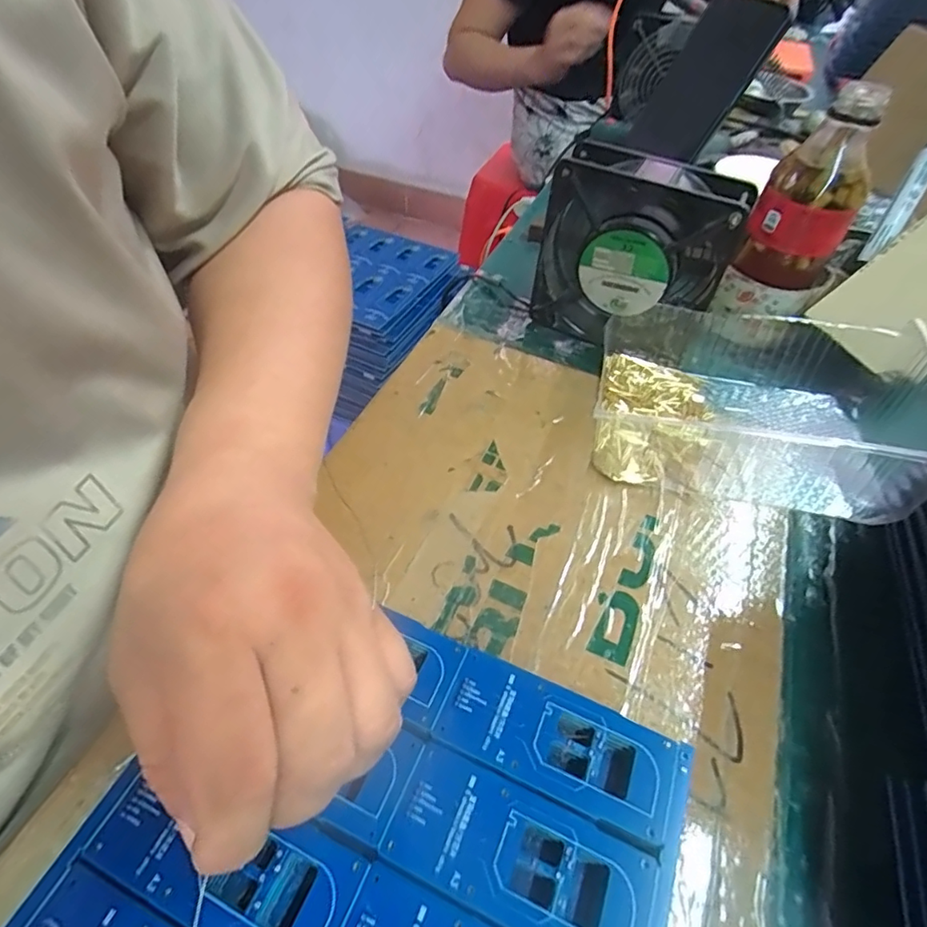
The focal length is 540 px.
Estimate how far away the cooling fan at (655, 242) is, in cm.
37.4
